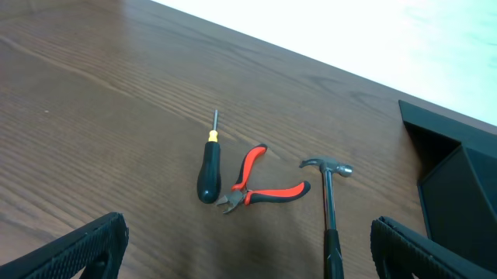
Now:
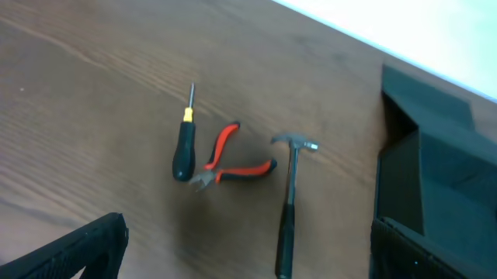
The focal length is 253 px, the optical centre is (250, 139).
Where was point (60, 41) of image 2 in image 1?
[90, 74]
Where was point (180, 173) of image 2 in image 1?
[206, 192]
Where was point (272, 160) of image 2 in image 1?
[305, 183]
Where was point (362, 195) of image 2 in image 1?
[410, 223]
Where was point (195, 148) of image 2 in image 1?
[220, 170]
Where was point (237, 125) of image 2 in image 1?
[264, 148]
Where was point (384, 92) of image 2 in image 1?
[406, 123]
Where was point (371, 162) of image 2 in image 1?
[411, 188]
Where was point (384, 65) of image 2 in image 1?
[400, 101]
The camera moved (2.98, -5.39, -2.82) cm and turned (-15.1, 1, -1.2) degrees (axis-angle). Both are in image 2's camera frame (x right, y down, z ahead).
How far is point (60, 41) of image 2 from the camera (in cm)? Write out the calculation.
Match in image 1: (90, 74)
Lens distortion: small
With the camera's turn undone = (90, 74) rotated by (15.1, -1, 1.2) degrees = (67, -10)
Parallax in y = -10 - 41 = -51 px
Pixels from centre = -10 - 139 = -149 px
Depth = (focal length * move down - pixels from centre * move ahead) / parallax = (253 * (-5.39) - (-149) * (-2.82)) / (-51) = (-1363.67 - 420.18) / (-51) = -1783.85 / (-51) = 35.0 cm
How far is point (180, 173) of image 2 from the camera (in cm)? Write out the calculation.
Match in image 1: (206, 192)
Lens distortion: small
With the camera's turn undone = (206, 192) rotated by (15.1, -1, 1.2) degrees = (202, 124)
Parallax in y = 124 - 173 = -49 px
Pixels from centre = 124 - 139 = -15 px
Depth = (focal length * move down - pixels from centre * move ahead) / parallax = (253 * (-5.39) - (-15) * (-2.82)) / (-49) = (-1363.67 - 42.3) / (-49) = -1405.97 / (-49) = 28.7 cm
